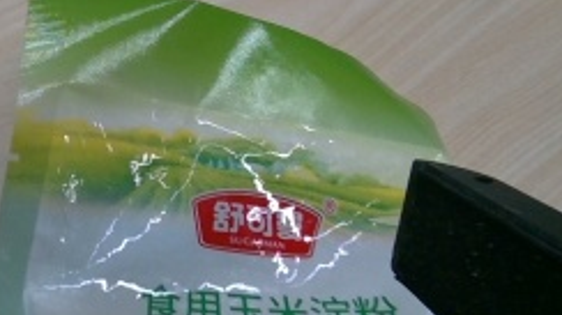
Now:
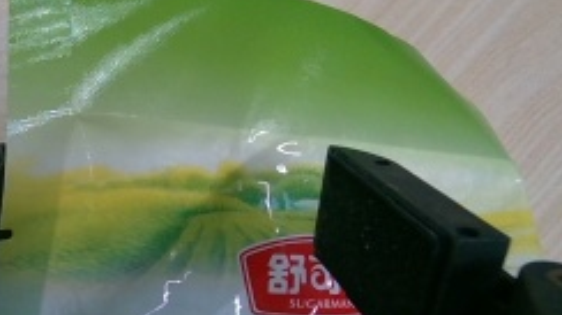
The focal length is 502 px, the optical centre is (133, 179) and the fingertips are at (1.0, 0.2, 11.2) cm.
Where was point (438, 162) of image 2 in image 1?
[370, 144]
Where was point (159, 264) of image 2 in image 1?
[127, 198]
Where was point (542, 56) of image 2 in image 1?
[496, 74]
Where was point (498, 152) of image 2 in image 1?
[433, 143]
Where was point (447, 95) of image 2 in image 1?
[390, 97]
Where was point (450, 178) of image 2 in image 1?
[379, 157]
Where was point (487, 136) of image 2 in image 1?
[424, 131]
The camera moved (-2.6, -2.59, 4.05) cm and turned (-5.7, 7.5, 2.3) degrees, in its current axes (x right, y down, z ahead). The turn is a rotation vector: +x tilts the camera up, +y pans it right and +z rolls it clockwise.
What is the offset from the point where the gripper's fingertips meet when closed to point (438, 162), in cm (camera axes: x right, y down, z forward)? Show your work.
Match in image 1: (370, 144)
Lens distortion: small
With the camera's turn undone = (370, 144) rotated by (5.7, -7.5, -2.3) degrees = (294, 88)
Shift in x = 294 - 438 = -144 px
Pixels from centre = 294 - 133 = 161 px
Depth = (focal length * move right - pixels from centre * move ahead) / shift = (502 * (-2.6) - 161 * 4.05) / (-144) = (-1305.2 - 652.05) / (-144) = -1957.25 / (-144) = 13.6 cm
Right of the camera = (x - centre x) * depth / focal length = (438 - 133) * 13.6 / 502 = 8.3 cm
Down from the camera = (y - centre y) * depth / focal length = (162 - 179) * 13.6 / 502 = -0.5 cm
From the fingertips = (right, down, depth) - fingertips = (8.3, -0.5, 13.6) - (1.0, 0.2, 11.2) = (7.3, -0.7, 2.4) cm
If I closed now, would that point be between the fingertips? no
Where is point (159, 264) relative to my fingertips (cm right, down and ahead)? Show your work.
Match in image 1: (127, 198)
Lens distortion: small
With the camera's turn undone = (127, 198) rotated by (5.7, -7.5, -2.3) degrees = (60, 149)
Shift in y = 149 - 264 = -115 px
Pixels from centre = 149 - 179 = -30 px
Depth = (focal length * move down - pixels from centre * move ahead) / shift = (502 * (-2.59) - (-30) * 4.05) / (-115) = (-1300.18 - (-121.5)) / (-115) = -1178.68 / (-115) = 10.2 cm
Right of the camera = (x - centre x) * depth / focal length = (159 - 133) * 10.2 / 502 = 0.5 cm
Down from the camera = (y - centre y) * depth / focal length = (264 - 179) * 10.2 / 502 = 1.7 cm
From the fingertips = (right, down, depth) - fingertips = (0.5, 1.7, 10.2) - (1.0, 0.2, 11.2) = (-0.5, 1.5, -1.0) cm
If I closed now, would that point be between the fingertips? maybe
